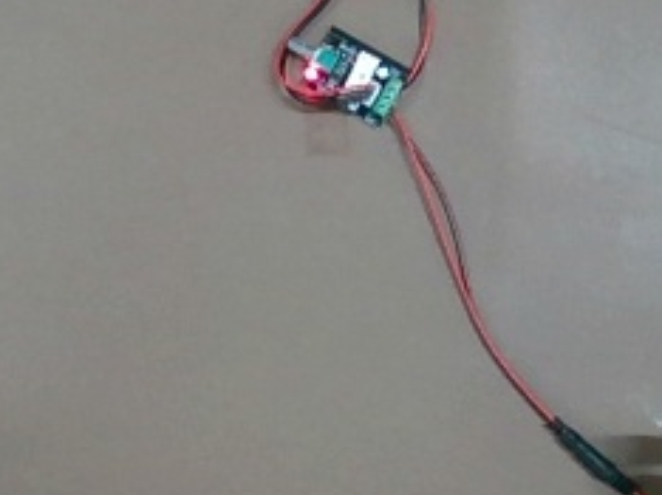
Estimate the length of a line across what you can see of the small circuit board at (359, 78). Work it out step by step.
Real size ≈ 5.2 cm
Opposite edges: (311, 50), (396, 101)
Size in pixels = sqrt((396 - 311)^2 + (101 - 50)^2) = 99 px
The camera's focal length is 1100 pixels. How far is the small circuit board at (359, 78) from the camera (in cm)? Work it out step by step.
Distance from the camera = focal length * real size / size in pixels = 1100 * 5.2 / 99 = 57.8 cm
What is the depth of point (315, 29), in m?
0.585
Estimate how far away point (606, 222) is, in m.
0.597
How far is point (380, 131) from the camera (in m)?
0.591
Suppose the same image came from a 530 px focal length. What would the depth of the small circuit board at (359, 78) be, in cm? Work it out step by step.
Distance from the camera = focal length * real size / size in pixels = 530 * 5.2 / 99 = 27.8 cm
